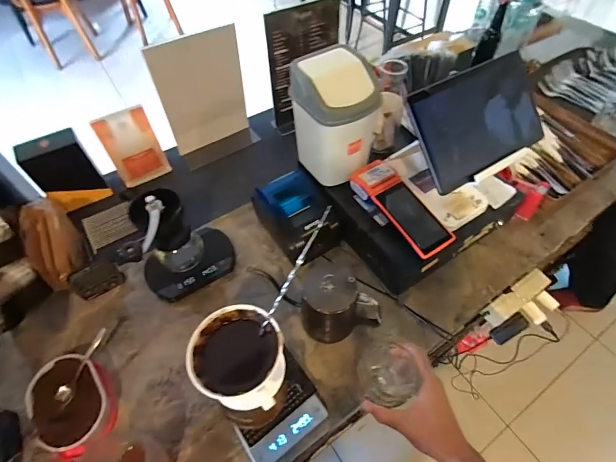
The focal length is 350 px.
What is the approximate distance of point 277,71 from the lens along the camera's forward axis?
0.864m

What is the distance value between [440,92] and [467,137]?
85 millimetres

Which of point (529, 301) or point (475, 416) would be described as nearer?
point (529, 301)

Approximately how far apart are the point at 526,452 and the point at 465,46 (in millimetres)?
1460

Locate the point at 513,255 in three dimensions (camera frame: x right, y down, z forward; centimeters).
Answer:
(43.9, 5.3, 73.6)

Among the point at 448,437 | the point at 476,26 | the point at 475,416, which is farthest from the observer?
the point at 475,416

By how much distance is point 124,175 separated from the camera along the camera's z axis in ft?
2.804

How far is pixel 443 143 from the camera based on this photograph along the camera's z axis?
1.705 ft

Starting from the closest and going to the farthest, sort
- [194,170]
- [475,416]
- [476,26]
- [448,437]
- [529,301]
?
[448,437]
[529,301]
[194,170]
[476,26]
[475,416]

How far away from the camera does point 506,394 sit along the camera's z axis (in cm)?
137.0

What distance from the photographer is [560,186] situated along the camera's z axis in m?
0.811

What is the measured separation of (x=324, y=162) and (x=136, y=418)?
0.548 metres

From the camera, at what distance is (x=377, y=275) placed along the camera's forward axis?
0.704 meters

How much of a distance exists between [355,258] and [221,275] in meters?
0.282

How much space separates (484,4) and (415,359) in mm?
1138

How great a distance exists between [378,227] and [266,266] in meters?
0.251

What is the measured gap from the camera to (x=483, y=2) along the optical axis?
1074mm

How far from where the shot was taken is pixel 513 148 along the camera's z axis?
0.565 metres

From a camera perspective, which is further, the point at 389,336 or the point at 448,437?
the point at 389,336

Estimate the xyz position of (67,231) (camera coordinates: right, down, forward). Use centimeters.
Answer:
(-47.9, 0.1, 70.5)

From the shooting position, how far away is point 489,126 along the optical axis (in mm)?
548

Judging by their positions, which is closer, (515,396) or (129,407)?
(129,407)

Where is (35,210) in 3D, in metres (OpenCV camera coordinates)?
(-0.520, -0.040, 0.675)
